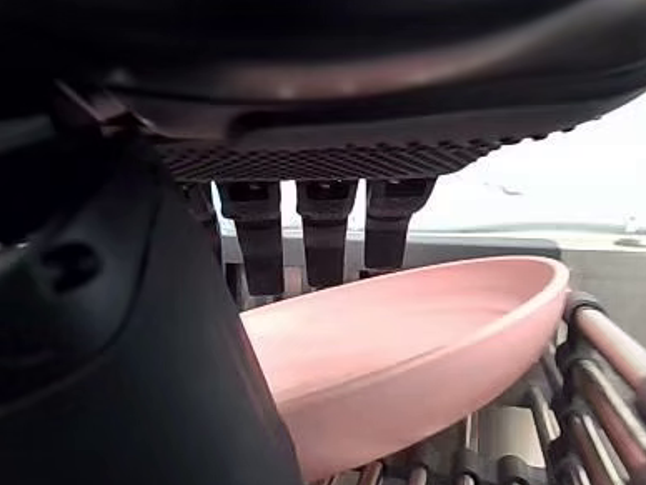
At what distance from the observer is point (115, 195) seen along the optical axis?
0.06 m

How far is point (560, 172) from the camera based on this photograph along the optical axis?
1.270 feet

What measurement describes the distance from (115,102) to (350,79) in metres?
0.03

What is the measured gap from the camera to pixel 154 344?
0.06 meters

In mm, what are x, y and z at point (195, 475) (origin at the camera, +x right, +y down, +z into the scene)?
(-16, 30, 67)

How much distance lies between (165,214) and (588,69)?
0.06m

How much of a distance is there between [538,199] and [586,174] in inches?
1.50

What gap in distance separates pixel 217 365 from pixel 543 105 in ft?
0.18

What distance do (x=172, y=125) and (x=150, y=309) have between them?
23 mm

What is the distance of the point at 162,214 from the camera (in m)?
0.06

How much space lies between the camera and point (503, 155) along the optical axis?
1.314ft

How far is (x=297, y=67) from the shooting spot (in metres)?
0.06

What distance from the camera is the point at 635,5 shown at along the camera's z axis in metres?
0.06

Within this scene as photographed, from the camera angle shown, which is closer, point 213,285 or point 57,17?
point 57,17

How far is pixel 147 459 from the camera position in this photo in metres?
0.06

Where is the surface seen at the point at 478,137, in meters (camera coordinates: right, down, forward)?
(0.023, -0.016, 0.075)

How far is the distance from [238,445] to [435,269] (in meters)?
0.18

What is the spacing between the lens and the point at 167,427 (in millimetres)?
65

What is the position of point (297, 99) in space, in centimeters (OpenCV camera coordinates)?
(-0.3, -1.8, 6.2)
